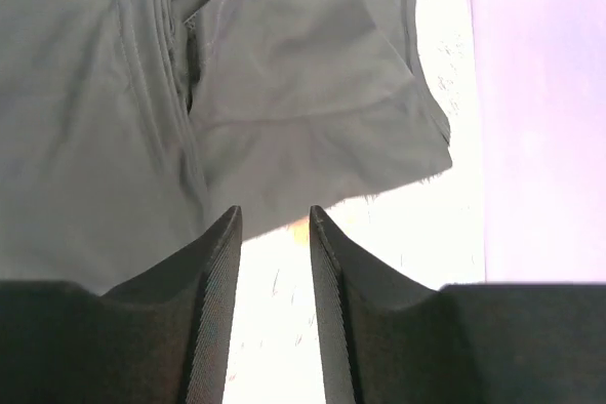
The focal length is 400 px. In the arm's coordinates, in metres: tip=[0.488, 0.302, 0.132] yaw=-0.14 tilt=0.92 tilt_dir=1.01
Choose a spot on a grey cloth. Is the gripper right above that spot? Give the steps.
Grey cloth: pixel (162, 70)
Spot straight below the gripper: (195, 186)
Offset right in the picture ≈ -0.022 m
Offset up in the picture ≈ 0.065 m
Picture right, in the arm's axes = (cos(yaw), sin(yaw)) = (cos(-0.14), sin(-0.14)) = (0.990, -0.140)
Picture up, in the arm's axes = (-sin(yaw), cos(yaw)) = (0.140, 0.990)
Move = offset right * picture right + offset up * picture up = -0.022 * (0.990, -0.140) + 0.065 * (0.140, 0.990) = (-0.013, 0.067) m
New position = tip + move = (0.488, 0.302) + (-0.013, 0.067) = (0.475, 0.369) m
Length of the move = sqrt((-0.013)^2 + 0.067^2) = 0.068 m
Lined up (within 0.02 m)? 0.068 >= 0.02, so no
